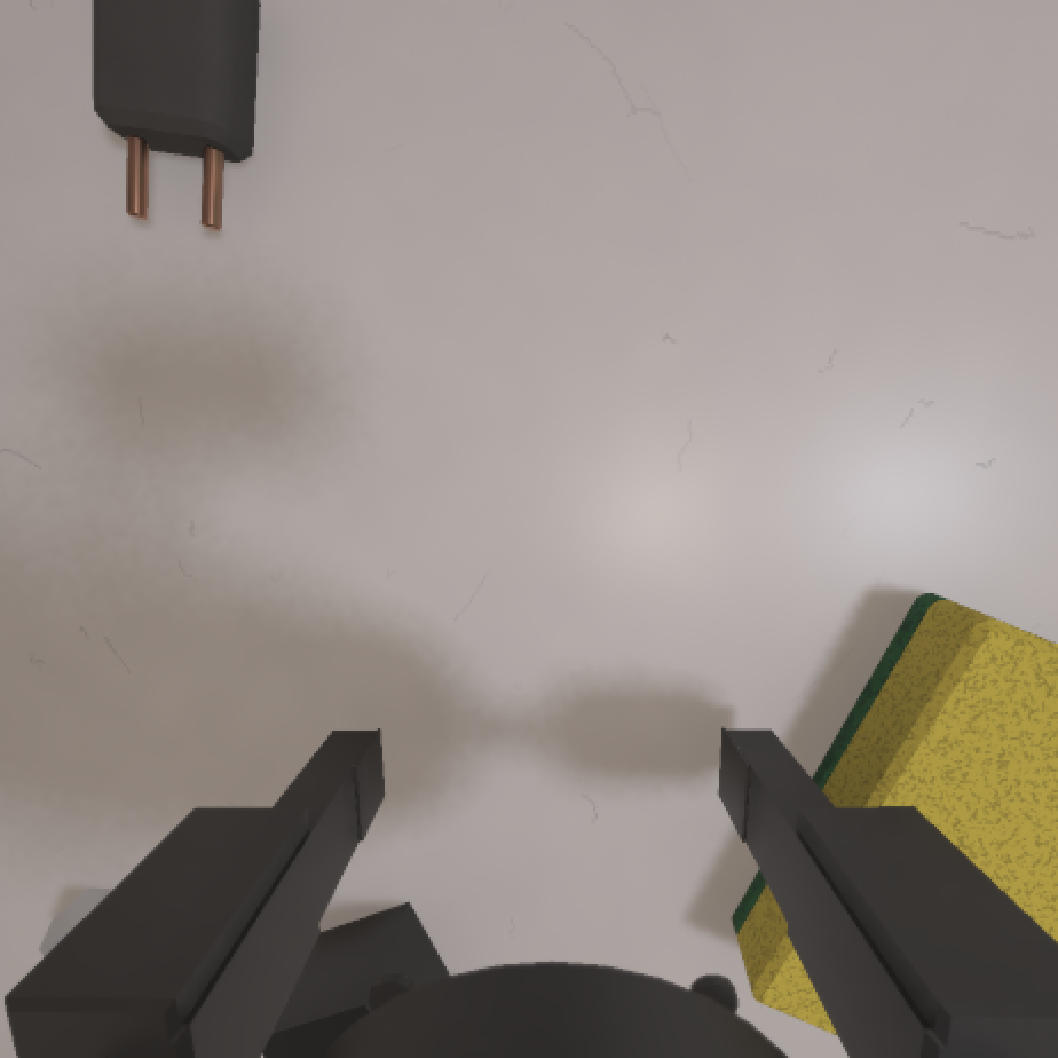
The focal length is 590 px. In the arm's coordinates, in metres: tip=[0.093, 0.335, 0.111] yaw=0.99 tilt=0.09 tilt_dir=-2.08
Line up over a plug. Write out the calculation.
Plug: pixel (175, 60)
Where the gripper would land: (555, 732)
Offset right in the picture ≈ -0.080 m
Offset up in the picture ≈ 0.162 m
Picture right, in the arm's axes = (cos(yaw), sin(yaw)) = (cos(0.99), sin(0.99)) = (0.549, 0.836)
Picture up, in the arm's axes = (-sin(yaw), cos(yaw)) = (-0.836, 0.549)
Move = offset right * picture right + offset up * picture up = -0.080 * (0.549, 0.836) + 0.162 * (-0.836, 0.549) = (-0.179, 0.022) m
Target = tip + move = (0.093, 0.335) + (-0.179, 0.022) = (-0.086, 0.357) m
Length of the move = sqrt((-0.179)^2 + 0.022^2) = 0.180 m
Lined up to begin with (within 0.02 m)? 0.180 >= 0.02, so no
